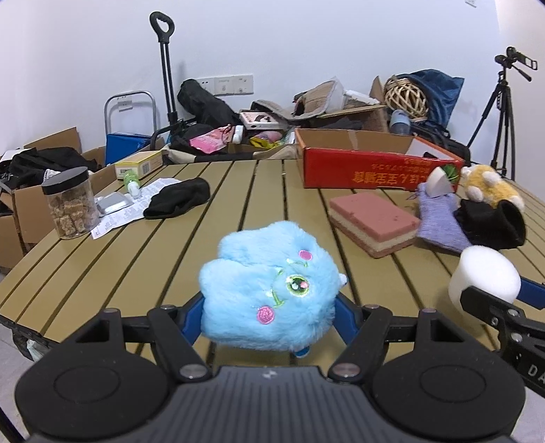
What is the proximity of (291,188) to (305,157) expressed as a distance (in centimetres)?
6.2

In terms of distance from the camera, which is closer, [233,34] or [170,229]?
[170,229]

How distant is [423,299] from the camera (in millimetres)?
208

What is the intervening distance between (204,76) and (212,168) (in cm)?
71.4

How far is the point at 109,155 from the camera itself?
102.9 centimetres

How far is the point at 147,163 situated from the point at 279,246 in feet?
1.729

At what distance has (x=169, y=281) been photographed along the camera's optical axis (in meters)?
0.245

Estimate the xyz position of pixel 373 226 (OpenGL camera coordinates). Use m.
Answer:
(0.108, -0.005, -0.265)

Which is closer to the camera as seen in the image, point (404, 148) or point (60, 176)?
point (60, 176)

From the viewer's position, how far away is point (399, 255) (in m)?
0.270

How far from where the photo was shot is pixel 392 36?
0.894 metres

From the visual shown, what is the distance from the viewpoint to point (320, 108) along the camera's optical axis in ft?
2.433

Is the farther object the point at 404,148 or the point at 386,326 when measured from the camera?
the point at 404,148

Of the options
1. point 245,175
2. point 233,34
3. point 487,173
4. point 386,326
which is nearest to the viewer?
point 386,326

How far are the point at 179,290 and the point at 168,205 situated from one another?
0.177 meters

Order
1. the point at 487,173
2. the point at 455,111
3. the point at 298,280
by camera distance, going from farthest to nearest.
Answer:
the point at 455,111, the point at 487,173, the point at 298,280

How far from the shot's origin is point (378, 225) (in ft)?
0.873

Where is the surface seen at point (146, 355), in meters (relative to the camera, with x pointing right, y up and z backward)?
(-0.095, -0.100, -0.162)

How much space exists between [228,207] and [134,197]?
0.634 ft

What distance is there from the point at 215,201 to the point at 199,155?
384mm

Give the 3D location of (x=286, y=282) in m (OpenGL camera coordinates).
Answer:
(0.007, -0.031, -0.130)

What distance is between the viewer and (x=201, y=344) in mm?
178

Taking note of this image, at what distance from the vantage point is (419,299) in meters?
0.208
